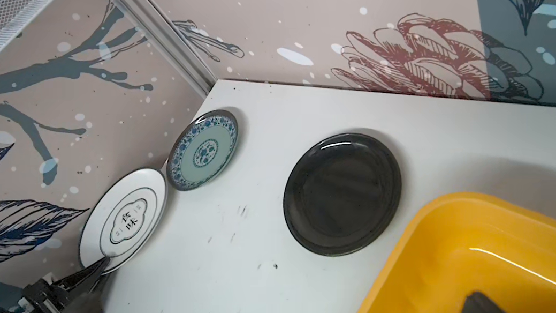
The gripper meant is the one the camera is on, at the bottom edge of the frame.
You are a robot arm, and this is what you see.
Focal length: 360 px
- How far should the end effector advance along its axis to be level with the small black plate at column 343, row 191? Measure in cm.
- Approx. 29.3 cm.
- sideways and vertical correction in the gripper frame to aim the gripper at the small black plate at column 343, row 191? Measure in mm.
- Right by 74 mm, down by 199 mm.
